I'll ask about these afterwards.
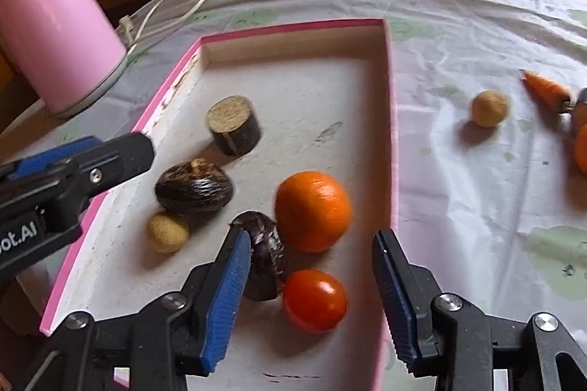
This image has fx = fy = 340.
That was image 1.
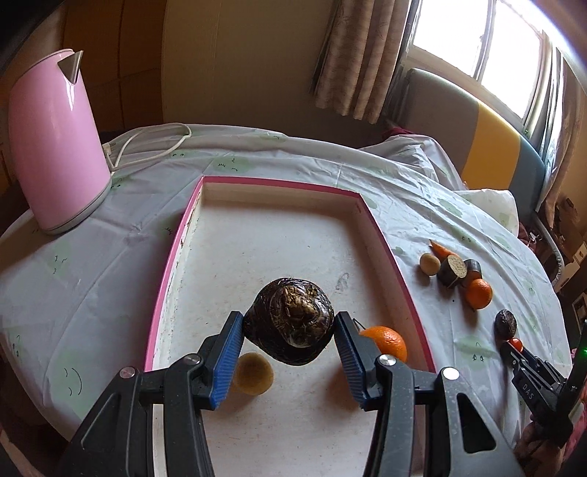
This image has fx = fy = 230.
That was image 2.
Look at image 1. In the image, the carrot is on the right.
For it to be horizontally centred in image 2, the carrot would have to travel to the left.
